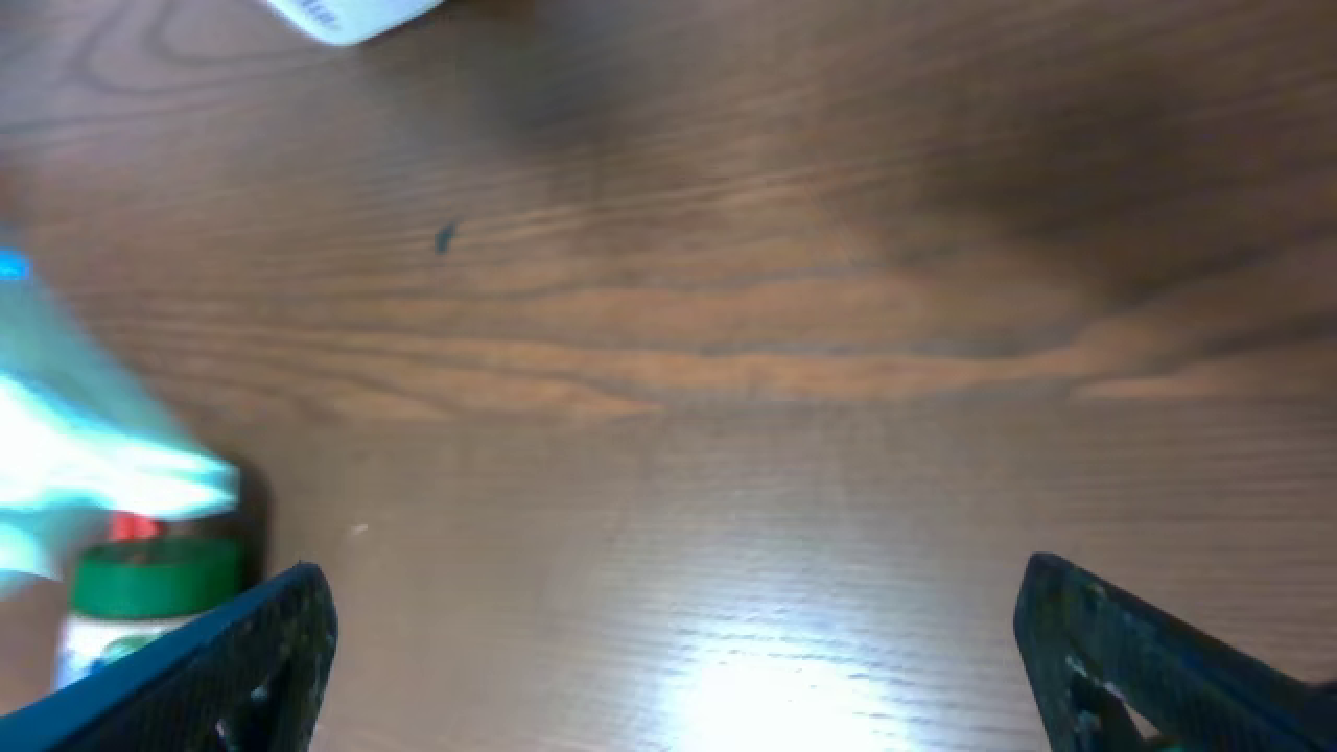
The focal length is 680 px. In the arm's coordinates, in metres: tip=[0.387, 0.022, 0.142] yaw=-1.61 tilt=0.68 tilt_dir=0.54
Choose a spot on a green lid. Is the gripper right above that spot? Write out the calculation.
Green lid: pixel (159, 577)
Going straight down, the gripper lands at: (840, 526)
Error right in the image ≈ -0.296 m
Error up in the image ≈ -0.035 m
Image right, in the arm's axes = (cos(yaw), sin(yaw)) = (cos(-1.61), sin(-1.61)) = (-0.039, -0.999)
Image up, in the arm's axes = (-sin(yaw), cos(yaw)) = (0.999, -0.039)
Move = error right × image right + error up × image up = -0.296 × (-0.039, -0.999) + (-0.035) × (0.999, -0.039) = (-0.023, 0.297) m
Goal = tip + move = (0.387, 0.022) + (-0.023, 0.297) = (0.364, 0.319) m
Length of the move = √((-0.023)² + 0.297²) = 0.298 m
Lined up (within 0.02 m)? 0.298 ≥ 0.02, so no
